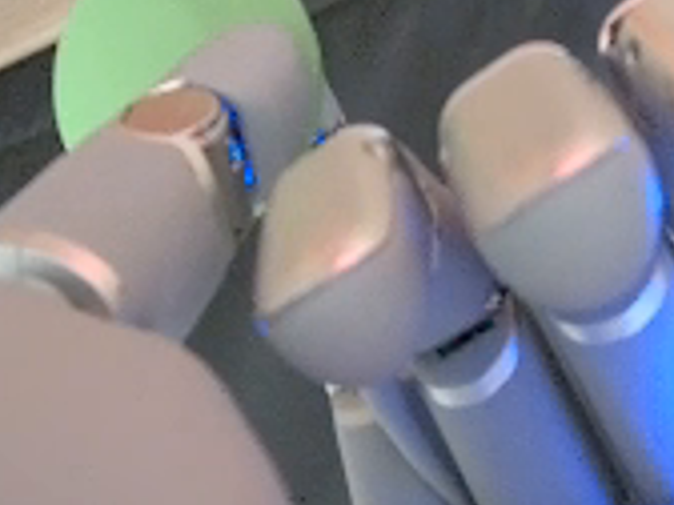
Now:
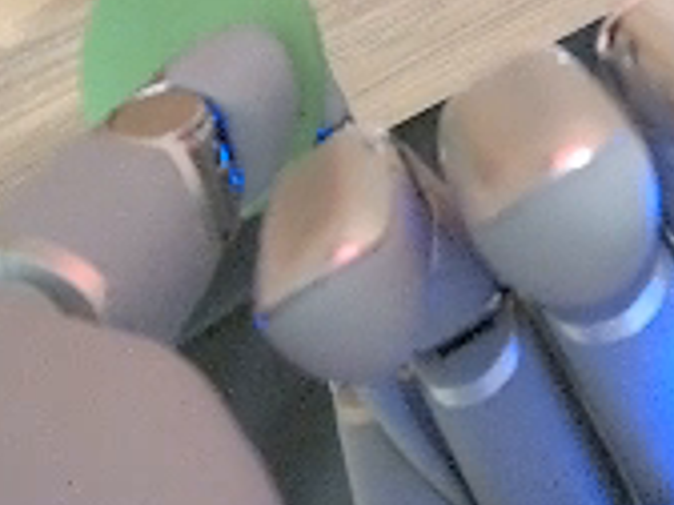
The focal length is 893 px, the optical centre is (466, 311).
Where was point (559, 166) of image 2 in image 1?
moved
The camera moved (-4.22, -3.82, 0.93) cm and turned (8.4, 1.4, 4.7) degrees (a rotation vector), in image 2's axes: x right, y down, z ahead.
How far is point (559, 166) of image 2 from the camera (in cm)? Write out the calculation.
Match in image 1: it moved, so can't triangulate
Depth ≈ 7.5 cm
